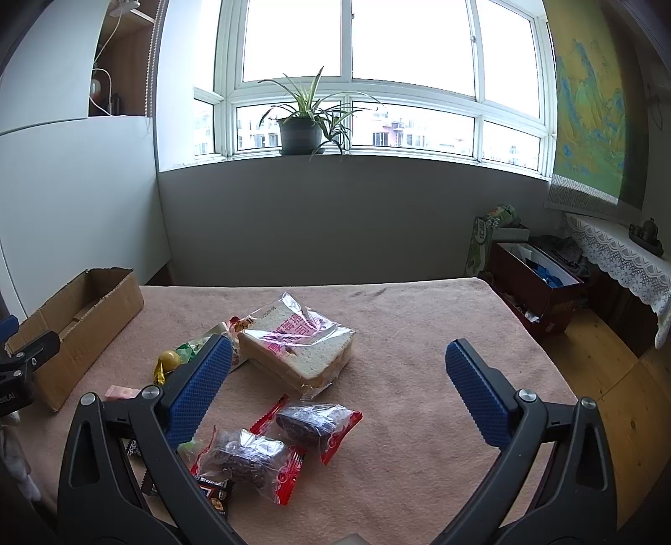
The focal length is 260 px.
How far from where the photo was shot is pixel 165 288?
1.255ft

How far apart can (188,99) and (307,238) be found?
0.786m

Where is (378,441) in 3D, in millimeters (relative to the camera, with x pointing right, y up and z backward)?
(34, -145, -175)

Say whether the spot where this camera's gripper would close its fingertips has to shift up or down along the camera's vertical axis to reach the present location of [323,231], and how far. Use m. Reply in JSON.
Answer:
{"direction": "up", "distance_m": 0.141}

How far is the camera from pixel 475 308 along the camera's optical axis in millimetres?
338

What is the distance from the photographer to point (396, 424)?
18.9 centimetres

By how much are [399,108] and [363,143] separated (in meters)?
0.322

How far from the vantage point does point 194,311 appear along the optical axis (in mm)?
333

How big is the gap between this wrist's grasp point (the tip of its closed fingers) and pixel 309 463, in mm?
123

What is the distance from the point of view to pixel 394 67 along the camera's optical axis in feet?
3.918

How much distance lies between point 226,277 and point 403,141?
1.255 metres

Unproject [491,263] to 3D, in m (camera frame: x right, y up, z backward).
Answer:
(0.511, 0.002, -0.744)

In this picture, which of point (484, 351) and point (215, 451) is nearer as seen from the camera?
point (215, 451)

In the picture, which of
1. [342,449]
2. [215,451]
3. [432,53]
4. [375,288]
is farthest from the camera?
[432,53]

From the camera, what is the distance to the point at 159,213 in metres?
0.714

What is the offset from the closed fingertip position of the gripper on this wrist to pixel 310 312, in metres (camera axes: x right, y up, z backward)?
(-0.031, -0.018, -0.160)

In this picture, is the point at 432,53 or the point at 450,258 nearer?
the point at 450,258

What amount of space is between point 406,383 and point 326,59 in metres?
1.591

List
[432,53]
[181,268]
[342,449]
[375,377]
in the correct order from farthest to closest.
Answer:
[432,53]
[181,268]
[375,377]
[342,449]

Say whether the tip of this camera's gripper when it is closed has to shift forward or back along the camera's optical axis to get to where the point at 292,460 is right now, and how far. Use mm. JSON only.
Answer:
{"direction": "forward", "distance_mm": 20}

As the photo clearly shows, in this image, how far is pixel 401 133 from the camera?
54.71 inches

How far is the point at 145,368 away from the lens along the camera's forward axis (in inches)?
8.93

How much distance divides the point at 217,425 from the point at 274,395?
2.52 inches

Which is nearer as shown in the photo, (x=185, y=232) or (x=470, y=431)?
(x=470, y=431)

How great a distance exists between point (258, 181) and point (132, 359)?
0.616 m

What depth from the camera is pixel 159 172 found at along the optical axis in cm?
67.4

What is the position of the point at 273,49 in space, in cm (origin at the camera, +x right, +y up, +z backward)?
(-36.8, 125.9, -108.6)
